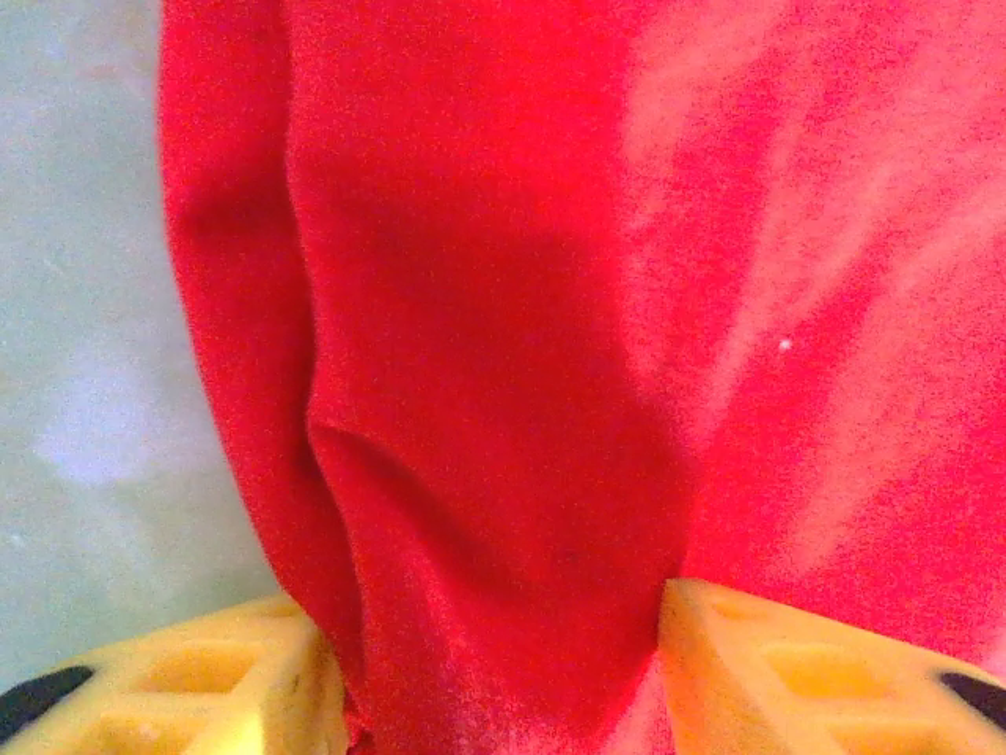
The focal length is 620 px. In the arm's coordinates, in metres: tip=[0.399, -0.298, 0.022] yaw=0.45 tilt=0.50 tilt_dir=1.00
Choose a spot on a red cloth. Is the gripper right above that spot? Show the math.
Red cloth: at (557, 283)
Spot straight below the gripper: (510, 570)
Error right in the image ≈ 0.002 m
Error up in the image ≈ 0.045 m
Image right, in the arm's axes = (cos(yaw), sin(yaw)) = (cos(0.45), sin(0.45)) = (0.900, 0.435)
Image up, in the arm's axes = (-sin(yaw), cos(yaw)) = (-0.435, 0.900)
Move = error right · image right + error up · image up = 0.002 · (0.900, 0.435) + 0.045 · (-0.435, 0.900) = (-0.018, 0.041) m
Goal = tip + move = (0.399, -0.298) + (-0.018, 0.041) = (0.381, -0.257) m
Distance to move = √((-0.018)² + 0.041²) = 0.045 m
Lined up (within 0.02 m)? 0.045 ≥ 0.02, so no
